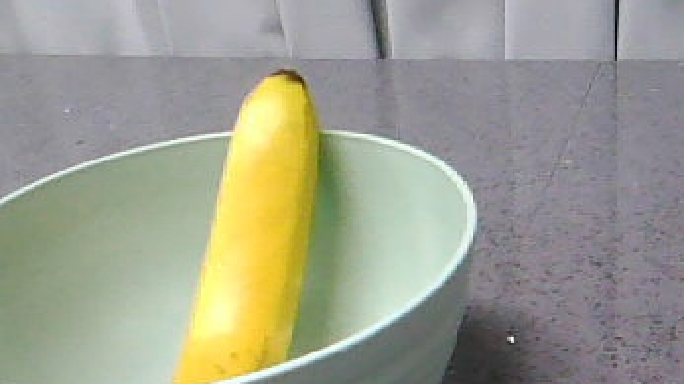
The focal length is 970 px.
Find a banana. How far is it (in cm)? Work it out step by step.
Pixel: (239, 333)
Edge pixels: (214, 224), (306, 246)
Apparent size = sqrt((306 - 214)**2 + (246 - 224)**2) = 95 px
Actual size ~ 3.7 cm
Depth = focal length * actual size / apparent size = 970 * 3.7 / 95 = 37.8 cm
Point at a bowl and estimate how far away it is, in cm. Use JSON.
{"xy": [46, 314], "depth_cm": 39.4}
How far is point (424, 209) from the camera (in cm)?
39.0
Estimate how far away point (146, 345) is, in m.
0.422
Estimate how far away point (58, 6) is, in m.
0.890
